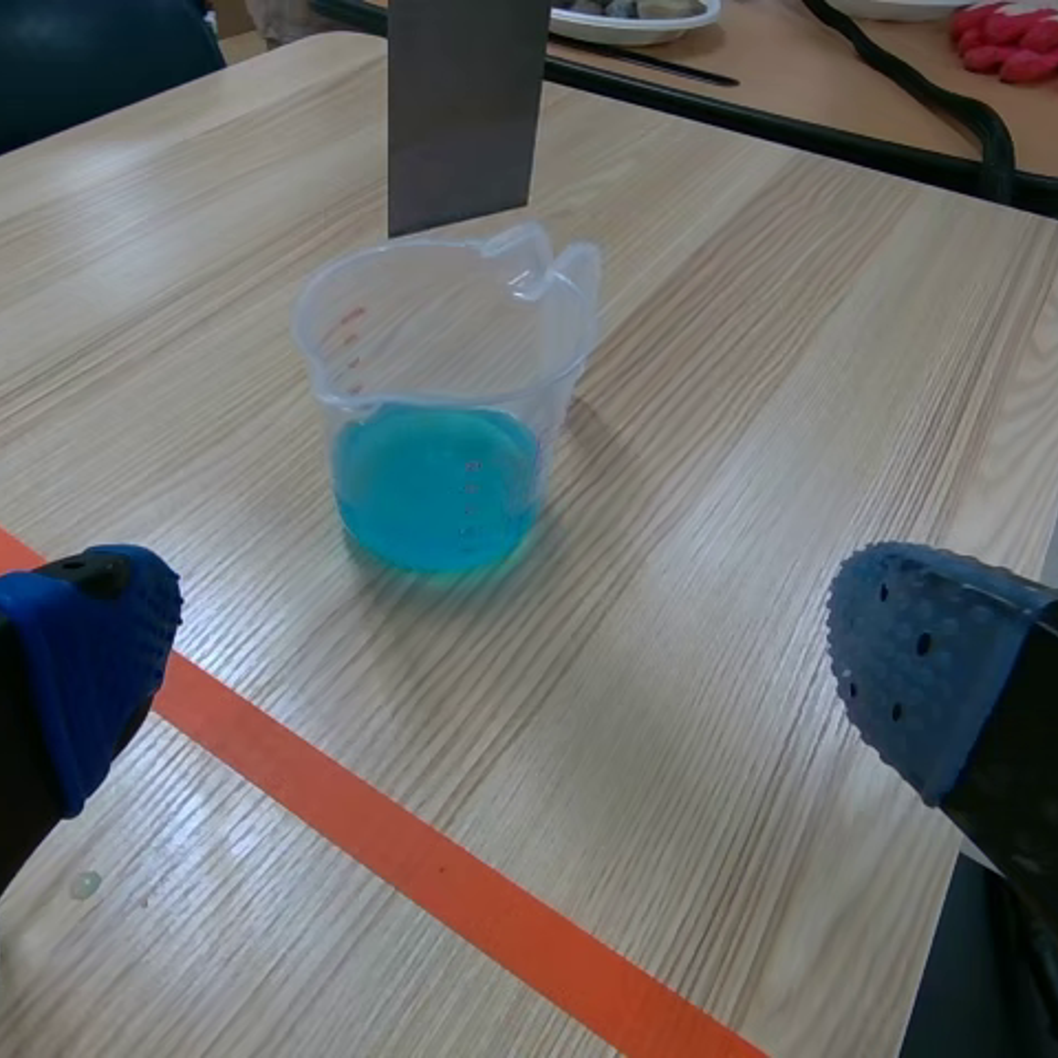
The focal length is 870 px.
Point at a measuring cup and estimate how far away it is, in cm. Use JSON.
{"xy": [446, 347], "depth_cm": 32.4}
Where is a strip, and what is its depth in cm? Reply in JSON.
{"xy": [530, 937], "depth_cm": 22.4}
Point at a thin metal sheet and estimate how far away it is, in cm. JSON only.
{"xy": [466, 56], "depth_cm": 20.4}
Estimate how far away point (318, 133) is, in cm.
56.1
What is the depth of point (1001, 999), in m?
0.216
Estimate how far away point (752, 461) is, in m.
0.352
